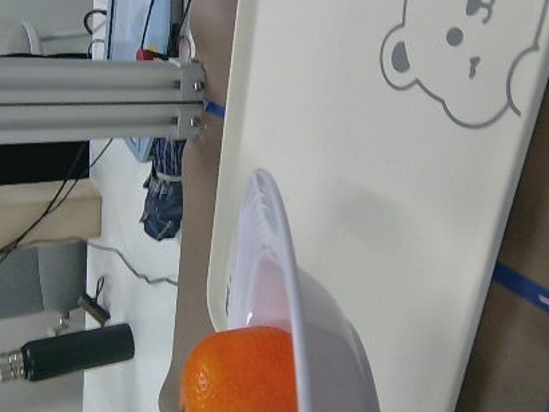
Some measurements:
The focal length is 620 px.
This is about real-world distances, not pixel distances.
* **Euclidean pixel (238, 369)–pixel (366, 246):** 19.8 cm
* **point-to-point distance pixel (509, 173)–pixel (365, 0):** 14.4 cm
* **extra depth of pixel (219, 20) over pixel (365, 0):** 15.3 cm
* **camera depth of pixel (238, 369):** 19.7 cm
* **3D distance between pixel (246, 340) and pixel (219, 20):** 36.6 cm
